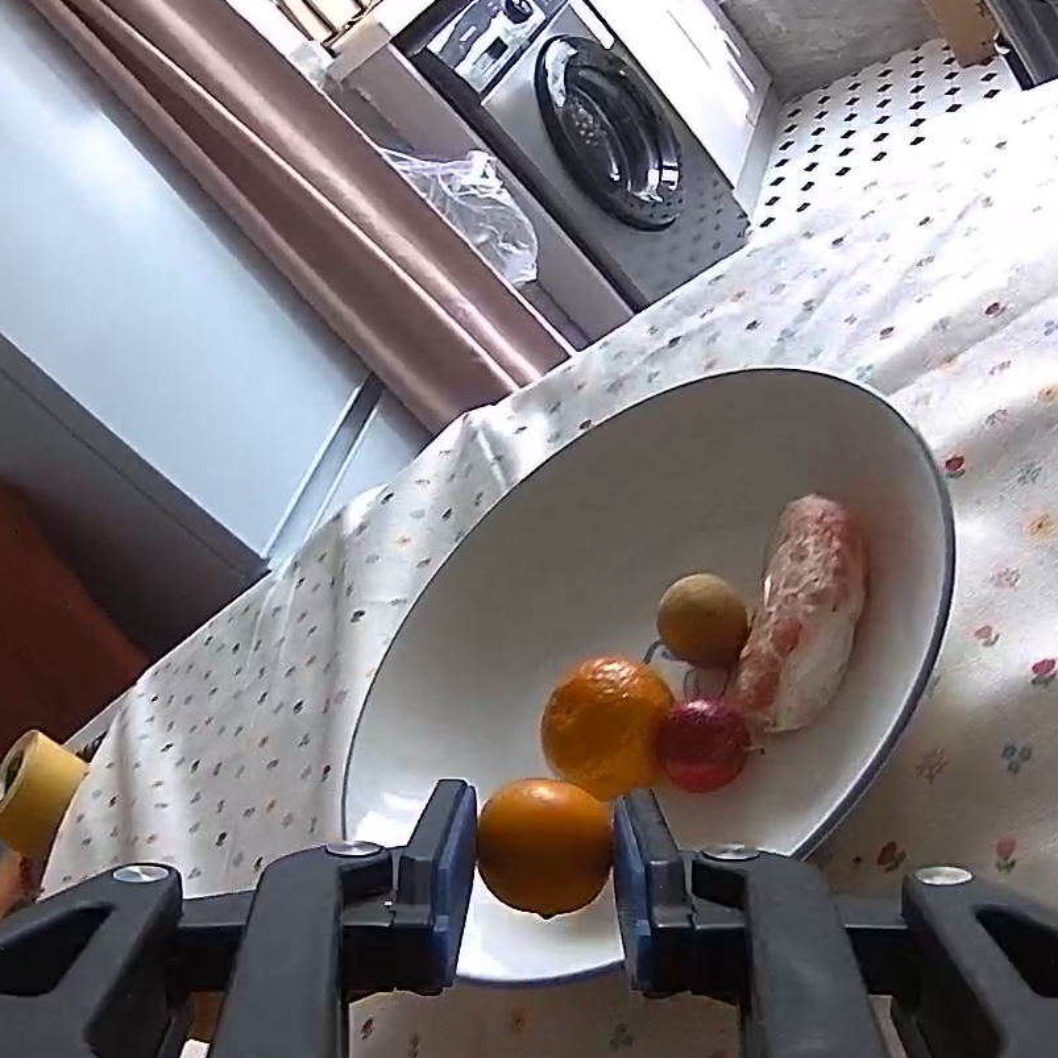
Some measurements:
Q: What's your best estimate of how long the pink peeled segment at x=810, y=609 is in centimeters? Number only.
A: 6.6
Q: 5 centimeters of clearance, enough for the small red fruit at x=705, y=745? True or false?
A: true
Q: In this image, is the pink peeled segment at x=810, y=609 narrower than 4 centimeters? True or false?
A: true
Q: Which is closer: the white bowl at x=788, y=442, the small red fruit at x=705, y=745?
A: small red fruit
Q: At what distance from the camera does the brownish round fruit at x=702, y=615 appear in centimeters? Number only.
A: 27.4
